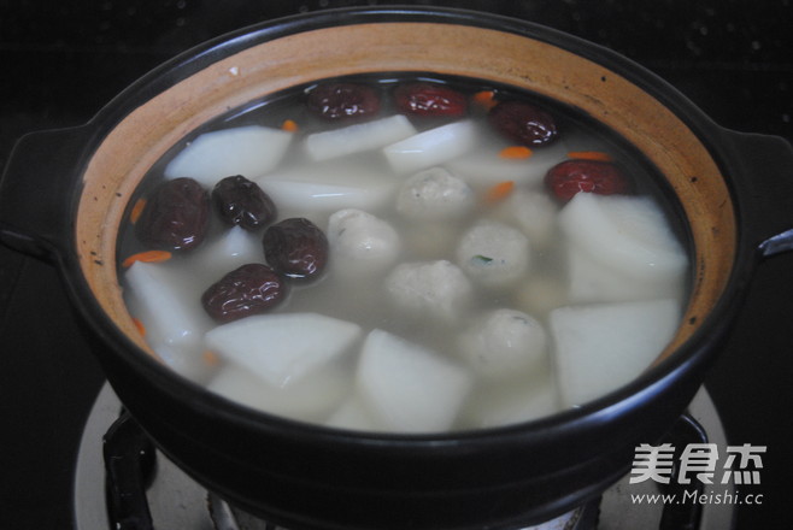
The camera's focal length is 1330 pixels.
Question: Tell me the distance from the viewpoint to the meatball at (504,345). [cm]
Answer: 45.7 centimeters

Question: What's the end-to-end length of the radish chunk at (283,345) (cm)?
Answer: 5.1 centimeters

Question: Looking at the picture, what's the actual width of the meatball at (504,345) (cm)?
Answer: 3.0 centimeters

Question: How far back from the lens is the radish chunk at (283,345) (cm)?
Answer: 45.8 centimeters

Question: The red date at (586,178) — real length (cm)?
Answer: 3.3 centimeters

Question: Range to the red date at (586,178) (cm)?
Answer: 51.2 centimeters

